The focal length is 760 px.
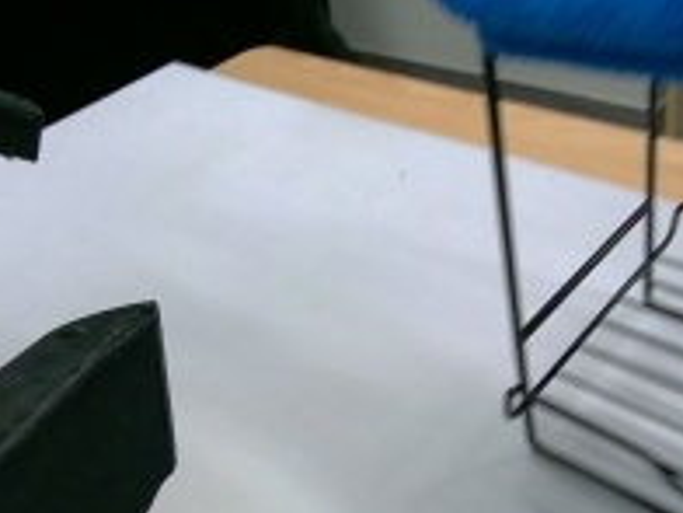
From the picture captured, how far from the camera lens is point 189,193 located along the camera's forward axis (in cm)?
55.1

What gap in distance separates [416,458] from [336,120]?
1.104 feet

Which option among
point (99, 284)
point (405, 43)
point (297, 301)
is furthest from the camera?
point (405, 43)

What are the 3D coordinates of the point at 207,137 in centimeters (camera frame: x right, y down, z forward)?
(-10.2, -9.2, 61.6)

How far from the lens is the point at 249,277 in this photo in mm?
458

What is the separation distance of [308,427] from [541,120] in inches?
13.00

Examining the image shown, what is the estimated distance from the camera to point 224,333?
1.378ft

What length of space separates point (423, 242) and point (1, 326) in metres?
0.25

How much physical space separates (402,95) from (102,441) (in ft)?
1.93

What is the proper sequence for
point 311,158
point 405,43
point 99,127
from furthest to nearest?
point 405,43 > point 99,127 > point 311,158

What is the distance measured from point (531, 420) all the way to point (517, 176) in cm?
21.7

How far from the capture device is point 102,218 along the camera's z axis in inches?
21.61

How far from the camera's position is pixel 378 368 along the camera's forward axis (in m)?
0.37

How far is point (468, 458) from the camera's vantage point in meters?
0.32

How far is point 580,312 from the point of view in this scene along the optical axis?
14.58 inches

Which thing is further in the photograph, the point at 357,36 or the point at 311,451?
the point at 357,36

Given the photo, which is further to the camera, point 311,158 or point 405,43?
point 405,43

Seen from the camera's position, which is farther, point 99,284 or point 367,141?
point 367,141

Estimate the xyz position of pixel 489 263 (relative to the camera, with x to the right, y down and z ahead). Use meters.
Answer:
(0.083, 0.004, 0.418)

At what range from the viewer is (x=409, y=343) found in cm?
38.2

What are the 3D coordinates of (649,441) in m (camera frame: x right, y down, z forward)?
(0.130, 0.078, 0.302)

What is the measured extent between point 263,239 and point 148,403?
1.317 feet

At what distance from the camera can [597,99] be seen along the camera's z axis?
1.57m
